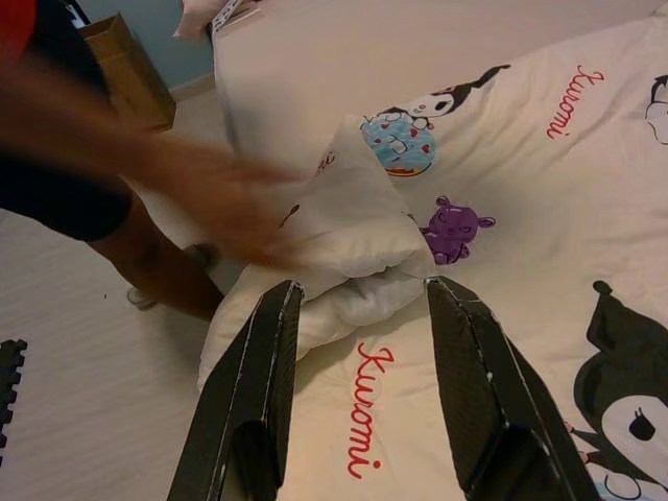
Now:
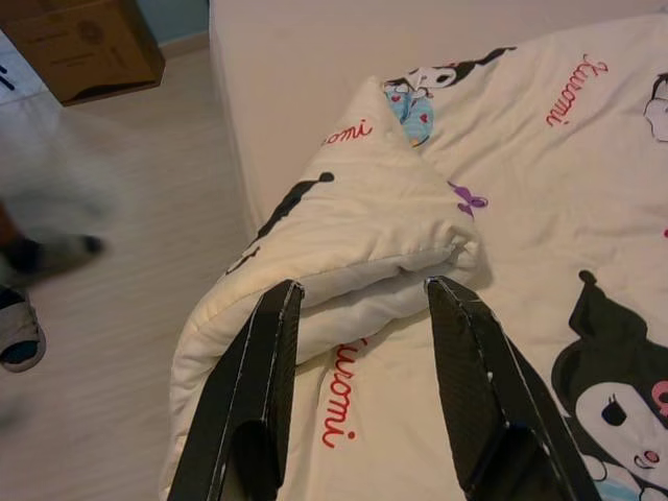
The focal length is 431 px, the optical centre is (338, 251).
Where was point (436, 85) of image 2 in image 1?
[435, 113]
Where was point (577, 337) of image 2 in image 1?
[596, 350]
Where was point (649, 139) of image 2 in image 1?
[652, 143]
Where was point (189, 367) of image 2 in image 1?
hidden
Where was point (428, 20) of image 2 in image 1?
[423, 45]
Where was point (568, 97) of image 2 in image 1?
[566, 109]
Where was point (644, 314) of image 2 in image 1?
[664, 322]
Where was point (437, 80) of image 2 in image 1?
[436, 108]
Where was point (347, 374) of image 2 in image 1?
[367, 403]
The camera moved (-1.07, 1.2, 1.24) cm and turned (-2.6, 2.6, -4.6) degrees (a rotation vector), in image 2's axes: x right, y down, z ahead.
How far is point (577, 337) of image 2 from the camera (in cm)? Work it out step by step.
In image 1: (596, 350)
Lens distortion: small
With the camera's turn undone = (596, 350) rotated by (2.6, -2.6, 4.6) degrees = (560, 346)
Parallax in x = 560 − 577 = -17 px
Pixels from centre = 560 − 338 = 222 px
Depth = (focal length × move right − pixels from centre × move ahead) / parallax = (431 × (-1.07) − 222 × 1.24) / (-17) = (-461.17 − 275.28) / (-17) = -736.45 / (-17) = 43.3 cm
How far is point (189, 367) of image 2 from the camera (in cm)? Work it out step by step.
In image 1: hidden, so can't triangulate
Depth ≈ 43.4 cm
